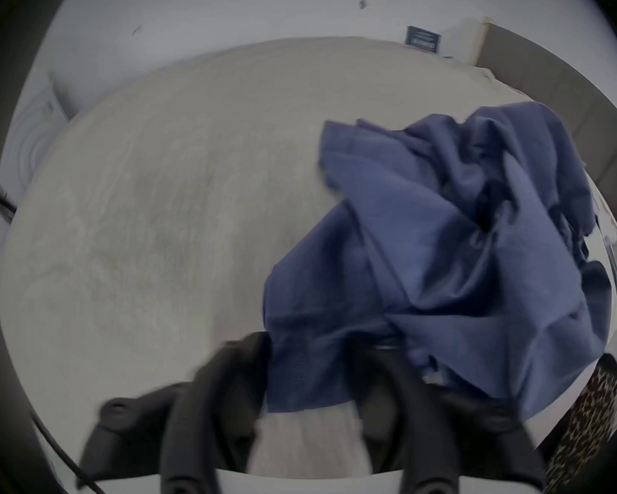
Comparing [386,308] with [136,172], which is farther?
[136,172]

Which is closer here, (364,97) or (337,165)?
(337,165)

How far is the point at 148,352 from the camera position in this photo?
0.10 m

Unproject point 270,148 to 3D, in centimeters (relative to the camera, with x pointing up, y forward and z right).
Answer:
(8.9, 17.5, -3.4)

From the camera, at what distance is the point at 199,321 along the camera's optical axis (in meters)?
0.11

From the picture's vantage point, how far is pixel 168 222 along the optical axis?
143 mm

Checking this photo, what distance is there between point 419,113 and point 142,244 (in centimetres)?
33.8

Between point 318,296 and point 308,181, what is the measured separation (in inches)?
3.46

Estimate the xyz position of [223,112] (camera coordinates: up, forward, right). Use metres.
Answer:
(0.167, 0.212, -0.106)

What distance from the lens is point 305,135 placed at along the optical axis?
183 millimetres

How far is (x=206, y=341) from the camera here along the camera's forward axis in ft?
0.35

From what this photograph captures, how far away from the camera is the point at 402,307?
0.12 meters

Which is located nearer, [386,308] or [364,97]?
[386,308]

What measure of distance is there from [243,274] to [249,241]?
0.076ft

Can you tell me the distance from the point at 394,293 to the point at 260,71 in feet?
1.34

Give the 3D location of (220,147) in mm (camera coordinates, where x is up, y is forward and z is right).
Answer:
(97, 179, -87)

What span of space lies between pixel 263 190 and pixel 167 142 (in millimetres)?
160

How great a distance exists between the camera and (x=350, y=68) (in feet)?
0.93

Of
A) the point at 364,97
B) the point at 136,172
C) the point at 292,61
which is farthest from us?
the point at 292,61

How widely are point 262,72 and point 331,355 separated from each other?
1.376 feet

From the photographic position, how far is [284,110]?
20.6cm

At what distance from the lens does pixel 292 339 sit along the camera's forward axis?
11.3cm

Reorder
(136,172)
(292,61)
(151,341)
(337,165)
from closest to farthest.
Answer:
1. (151,341)
2. (337,165)
3. (136,172)
4. (292,61)
